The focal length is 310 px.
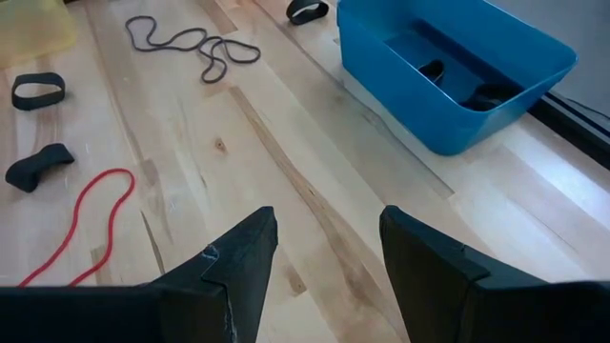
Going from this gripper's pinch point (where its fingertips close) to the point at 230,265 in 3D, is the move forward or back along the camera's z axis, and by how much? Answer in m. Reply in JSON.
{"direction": "back", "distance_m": 0.044}

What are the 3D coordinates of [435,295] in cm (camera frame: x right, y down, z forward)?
(3.1, 3.0, 7.2)

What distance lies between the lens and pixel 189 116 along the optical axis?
0.32m

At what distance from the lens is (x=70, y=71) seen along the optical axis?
0.36 m

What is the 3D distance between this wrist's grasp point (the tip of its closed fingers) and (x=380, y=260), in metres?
0.14

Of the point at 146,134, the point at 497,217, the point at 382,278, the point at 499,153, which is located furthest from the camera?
the point at 146,134

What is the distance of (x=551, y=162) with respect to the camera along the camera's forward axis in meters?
0.27

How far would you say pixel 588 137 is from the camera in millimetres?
266

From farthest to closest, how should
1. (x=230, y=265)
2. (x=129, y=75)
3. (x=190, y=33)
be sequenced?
(x=190, y=33), (x=129, y=75), (x=230, y=265)

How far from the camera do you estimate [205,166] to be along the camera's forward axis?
0.28 m

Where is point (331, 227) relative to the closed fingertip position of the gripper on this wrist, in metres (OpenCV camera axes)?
(0.011, 0.027, 0.135)

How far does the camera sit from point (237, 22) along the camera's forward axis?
404 mm

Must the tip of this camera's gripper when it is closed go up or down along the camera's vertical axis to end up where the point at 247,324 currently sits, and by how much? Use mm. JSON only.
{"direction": "down", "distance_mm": 18}

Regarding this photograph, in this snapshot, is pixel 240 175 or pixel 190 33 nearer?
pixel 240 175

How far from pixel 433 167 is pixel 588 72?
0.693ft

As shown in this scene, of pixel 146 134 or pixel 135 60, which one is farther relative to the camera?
pixel 135 60

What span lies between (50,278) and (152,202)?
0.283 feet

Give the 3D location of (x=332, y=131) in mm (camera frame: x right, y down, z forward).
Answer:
(28, -35, 298)

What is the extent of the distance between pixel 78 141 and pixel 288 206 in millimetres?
220

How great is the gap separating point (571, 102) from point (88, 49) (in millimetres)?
534

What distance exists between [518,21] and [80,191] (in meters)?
0.42

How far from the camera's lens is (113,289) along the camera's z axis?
1.41 inches

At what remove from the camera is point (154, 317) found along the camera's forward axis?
3.4 centimetres

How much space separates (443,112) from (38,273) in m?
0.33

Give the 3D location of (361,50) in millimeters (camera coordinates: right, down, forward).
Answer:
(56, -113, 299)

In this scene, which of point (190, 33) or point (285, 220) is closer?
point (285, 220)

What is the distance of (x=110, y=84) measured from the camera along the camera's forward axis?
346mm
